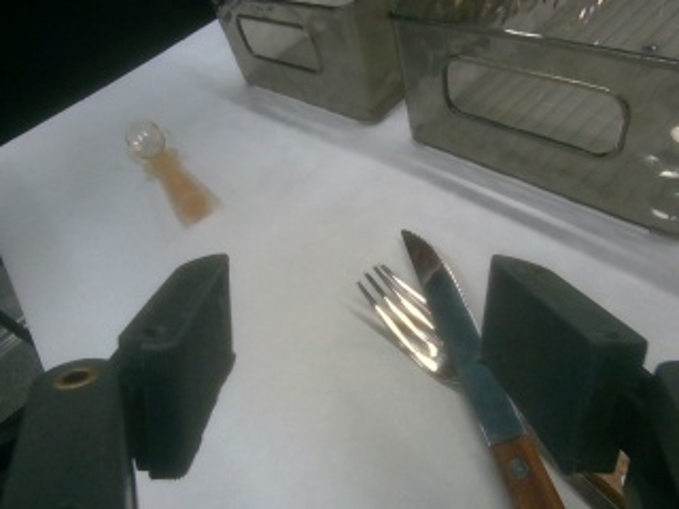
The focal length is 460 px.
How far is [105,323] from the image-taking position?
0.797 ft

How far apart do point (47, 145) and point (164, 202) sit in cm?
18.4

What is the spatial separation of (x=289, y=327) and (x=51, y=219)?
0.219m

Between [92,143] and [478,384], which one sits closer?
[478,384]

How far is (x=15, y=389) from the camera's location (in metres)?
1.079

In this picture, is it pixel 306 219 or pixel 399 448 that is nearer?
pixel 399 448

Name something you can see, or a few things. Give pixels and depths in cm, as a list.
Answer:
- fork (404, 319): 20.3 cm

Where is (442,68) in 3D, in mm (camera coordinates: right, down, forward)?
(49, -88, 222)

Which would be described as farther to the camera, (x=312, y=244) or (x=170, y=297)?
(x=312, y=244)

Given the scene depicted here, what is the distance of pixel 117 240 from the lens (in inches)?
11.27

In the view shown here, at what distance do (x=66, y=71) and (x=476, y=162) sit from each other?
3.426ft

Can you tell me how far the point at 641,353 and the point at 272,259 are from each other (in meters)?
0.193

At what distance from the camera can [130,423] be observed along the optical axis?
0.213 feet

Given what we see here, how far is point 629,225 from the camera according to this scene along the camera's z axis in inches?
8.13

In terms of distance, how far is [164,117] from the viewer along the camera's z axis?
37.5 centimetres

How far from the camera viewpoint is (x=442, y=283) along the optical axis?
0.650 feet

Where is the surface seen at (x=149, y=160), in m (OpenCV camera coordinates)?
(-0.138, -0.069, 0.329)

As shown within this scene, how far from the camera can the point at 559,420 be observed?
3.06 inches
